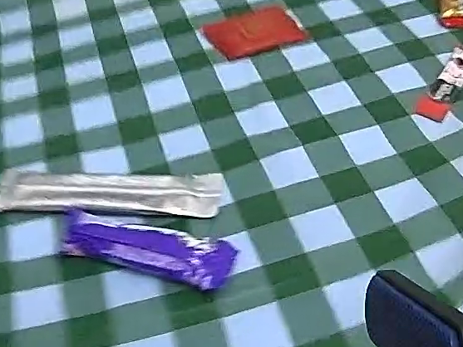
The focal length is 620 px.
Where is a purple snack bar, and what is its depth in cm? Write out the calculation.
Location: (163, 252)
Opposite edges: (65, 234), (231, 269)
Span in pixels = sqrt((231 - 65)**2 + (269 - 234)**2) = 170 px
Real span ~ 10.7 cm
Depth = focal length * real span / span in pixels = 620 * 10.7 / 170 = 39.0 cm
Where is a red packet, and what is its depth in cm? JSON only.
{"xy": [269, 27], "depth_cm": 54.9}
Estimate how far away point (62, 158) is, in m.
0.466
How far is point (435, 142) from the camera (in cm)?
41.2
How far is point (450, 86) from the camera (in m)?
0.454
